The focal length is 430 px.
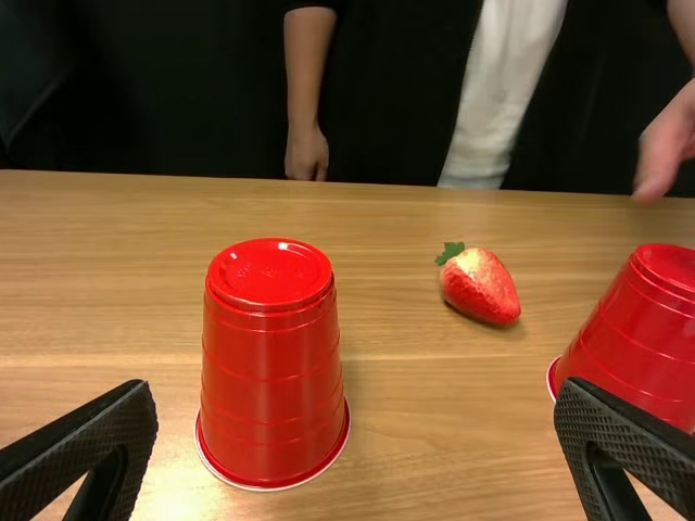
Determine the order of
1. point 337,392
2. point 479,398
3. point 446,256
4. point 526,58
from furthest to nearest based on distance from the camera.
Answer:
point 526,58, point 446,256, point 479,398, point 337,392

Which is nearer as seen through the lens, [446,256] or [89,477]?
[89,477]

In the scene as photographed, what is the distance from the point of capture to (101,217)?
471 millimetres

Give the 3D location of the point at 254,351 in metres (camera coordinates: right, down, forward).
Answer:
(-0.045, 0.044, 0.200)

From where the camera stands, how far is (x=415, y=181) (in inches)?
26.56

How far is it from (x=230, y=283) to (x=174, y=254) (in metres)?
0.251

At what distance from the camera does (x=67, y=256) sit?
40.1 cm

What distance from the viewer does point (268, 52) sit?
592 mm

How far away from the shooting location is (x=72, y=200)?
1.644 feet

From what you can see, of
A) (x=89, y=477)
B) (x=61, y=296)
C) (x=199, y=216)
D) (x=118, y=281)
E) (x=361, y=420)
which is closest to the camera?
(x=89, y=477)

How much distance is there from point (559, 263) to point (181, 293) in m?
0.396

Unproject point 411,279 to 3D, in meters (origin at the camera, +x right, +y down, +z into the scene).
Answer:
(0.059, 0.021, 0.419)

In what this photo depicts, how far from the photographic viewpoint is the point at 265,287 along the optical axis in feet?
0.665

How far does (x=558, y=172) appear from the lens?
695mm

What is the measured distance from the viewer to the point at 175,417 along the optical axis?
262 mm

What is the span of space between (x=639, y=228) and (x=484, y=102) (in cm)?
27.6

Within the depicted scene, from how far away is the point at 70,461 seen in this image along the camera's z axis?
6.0cm

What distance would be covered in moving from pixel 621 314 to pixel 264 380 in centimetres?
20.3

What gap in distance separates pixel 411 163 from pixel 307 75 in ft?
0.655

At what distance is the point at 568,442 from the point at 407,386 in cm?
23.0

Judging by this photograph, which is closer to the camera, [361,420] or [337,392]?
[337,392]

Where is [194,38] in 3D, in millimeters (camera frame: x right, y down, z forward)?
(-211, -298, 569)

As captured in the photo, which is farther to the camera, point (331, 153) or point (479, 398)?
point (331, 153)
